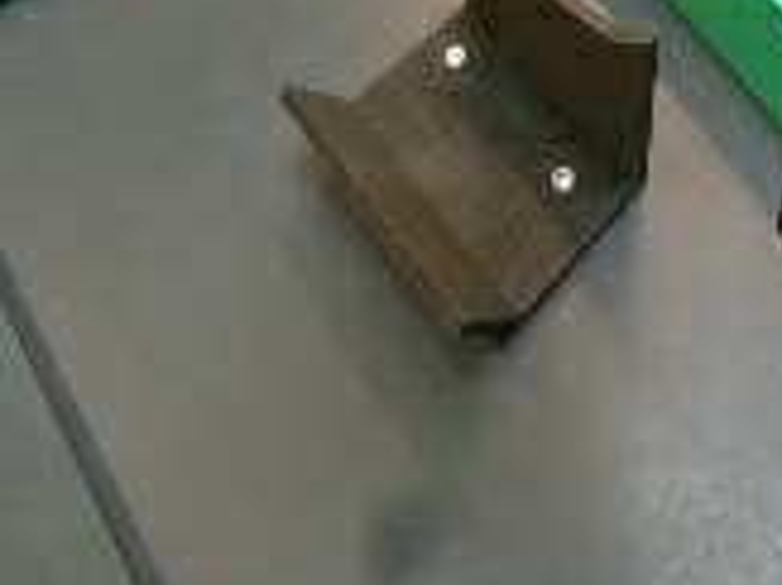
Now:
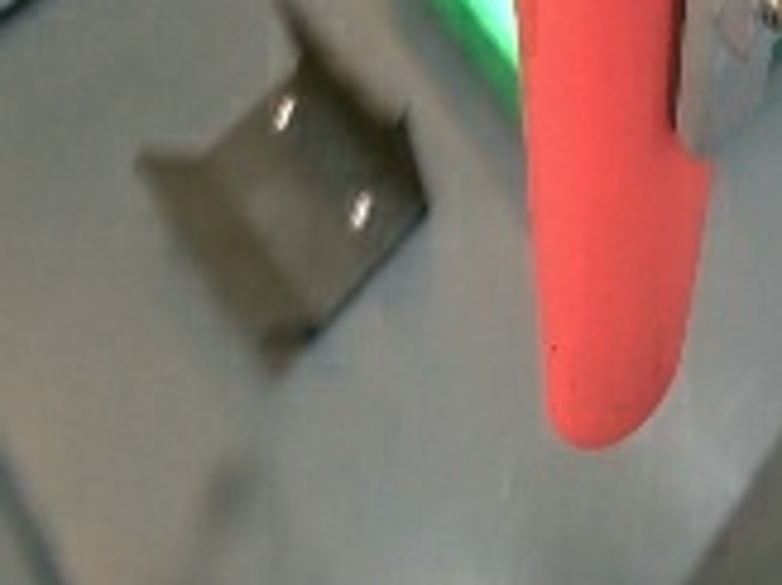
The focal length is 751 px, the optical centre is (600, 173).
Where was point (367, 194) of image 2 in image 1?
[567, 161]
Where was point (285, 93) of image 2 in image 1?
[453, 35]
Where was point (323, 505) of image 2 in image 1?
[538, 565]
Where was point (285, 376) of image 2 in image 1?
[472, 387]
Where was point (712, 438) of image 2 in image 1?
out of view
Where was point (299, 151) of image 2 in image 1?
[476, 105]
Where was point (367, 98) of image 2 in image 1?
[591, 28]
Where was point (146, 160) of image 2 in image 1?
[295, 98]
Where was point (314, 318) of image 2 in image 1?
[512, 313]
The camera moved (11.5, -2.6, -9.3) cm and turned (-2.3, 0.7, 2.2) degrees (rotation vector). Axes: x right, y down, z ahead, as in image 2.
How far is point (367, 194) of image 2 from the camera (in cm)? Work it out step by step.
In image 1: (567, 161)
Lens distortion: small
With the camera's turn undone = (567, 161) rotated by (2.3, -0.7, -2.2) degrees = (557, 132)
Disparity in x = 557 - 367 = 190 px
Pixels from centre = 557 - 600 = -43 px
Depth = (focal length · move right - pixels from centre · move ahead) / disparity = (751 · 11.5 - (-43) · (-9.3)) / 190 = (8636.5 - 399.9) / 190 = 8236.6 / 190 = 43.4 cm
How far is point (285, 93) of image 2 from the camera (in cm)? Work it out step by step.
In image 1: (453, 35)
Lens distortion: small, but non-square pixels can throw off triangulation
Depth ≈ 46.0 cm
